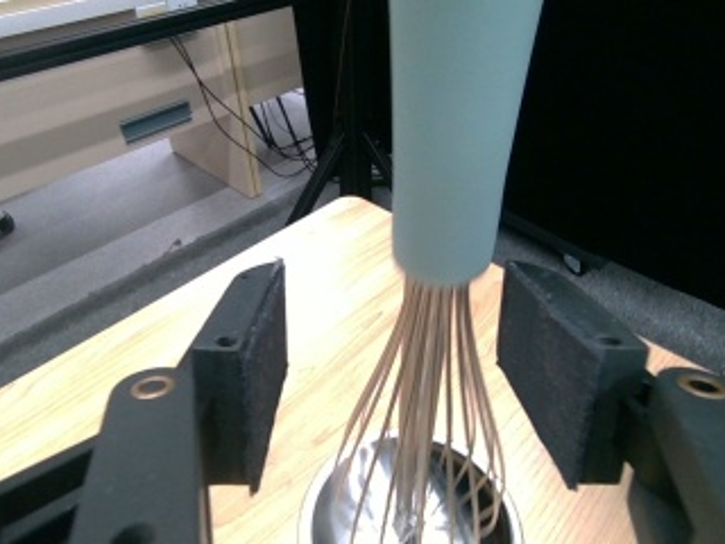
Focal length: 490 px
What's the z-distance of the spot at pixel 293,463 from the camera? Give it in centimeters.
36.7

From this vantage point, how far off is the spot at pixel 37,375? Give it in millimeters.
424

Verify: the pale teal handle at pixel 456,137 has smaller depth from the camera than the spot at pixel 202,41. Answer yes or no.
Yes

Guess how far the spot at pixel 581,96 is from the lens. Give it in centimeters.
105.8

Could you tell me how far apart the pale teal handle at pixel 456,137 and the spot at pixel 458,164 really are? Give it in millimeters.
6

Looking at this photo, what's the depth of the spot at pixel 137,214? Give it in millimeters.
1629

